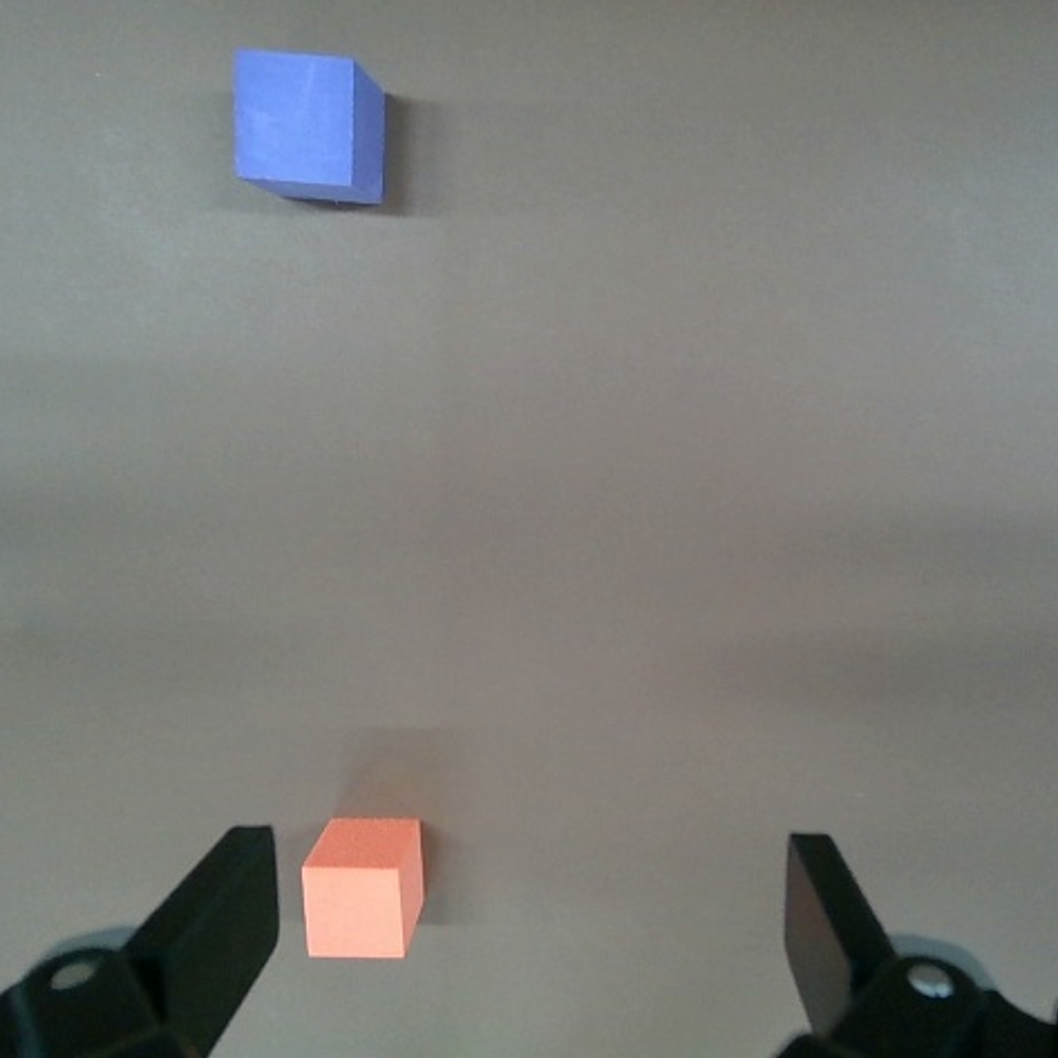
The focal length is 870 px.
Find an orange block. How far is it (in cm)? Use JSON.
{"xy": [363, 889], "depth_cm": 52.8}
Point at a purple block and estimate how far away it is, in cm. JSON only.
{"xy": [307, 124], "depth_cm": 43.0}
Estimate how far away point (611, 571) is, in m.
0.540
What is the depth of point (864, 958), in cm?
11.4
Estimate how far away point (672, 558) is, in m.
0.537
